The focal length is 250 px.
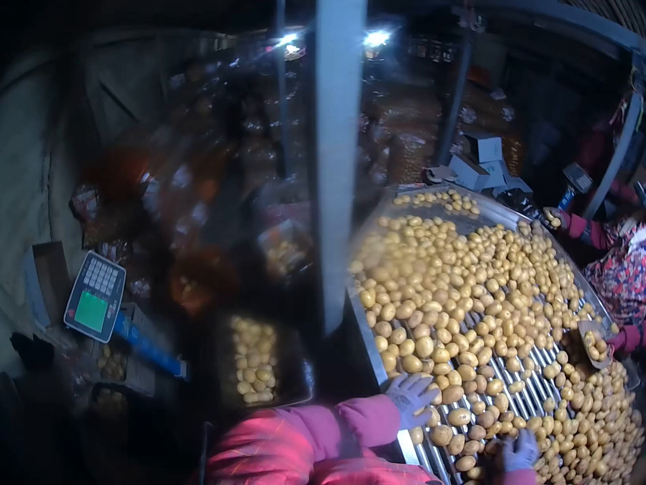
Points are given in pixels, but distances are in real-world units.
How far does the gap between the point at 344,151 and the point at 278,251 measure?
0.858 meters

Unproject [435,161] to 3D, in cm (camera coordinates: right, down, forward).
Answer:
(120.5, -88.6, 239.8)

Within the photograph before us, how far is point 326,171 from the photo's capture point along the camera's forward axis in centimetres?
29.3

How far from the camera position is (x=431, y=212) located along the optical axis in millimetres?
975

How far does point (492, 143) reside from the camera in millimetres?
1980

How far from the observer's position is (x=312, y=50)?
280.2 centimetres

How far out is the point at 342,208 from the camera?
1.115 feet

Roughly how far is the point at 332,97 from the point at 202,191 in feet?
6.707

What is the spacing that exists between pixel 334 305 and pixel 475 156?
9.608ft

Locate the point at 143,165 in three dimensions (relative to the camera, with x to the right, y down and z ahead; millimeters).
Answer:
(-1170, -486, 1240)

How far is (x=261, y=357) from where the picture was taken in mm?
780

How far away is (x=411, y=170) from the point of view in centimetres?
197.6

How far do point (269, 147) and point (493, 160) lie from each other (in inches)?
90.74

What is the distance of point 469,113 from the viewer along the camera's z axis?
2.237 m

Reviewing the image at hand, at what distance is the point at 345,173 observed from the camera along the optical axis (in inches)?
11.78

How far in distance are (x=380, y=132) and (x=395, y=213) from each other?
140.5cm

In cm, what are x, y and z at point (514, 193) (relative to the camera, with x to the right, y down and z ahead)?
(118.5, -31.0, 118.6)

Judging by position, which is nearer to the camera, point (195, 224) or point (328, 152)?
point (328, 152)

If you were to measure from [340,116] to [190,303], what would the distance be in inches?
37.86
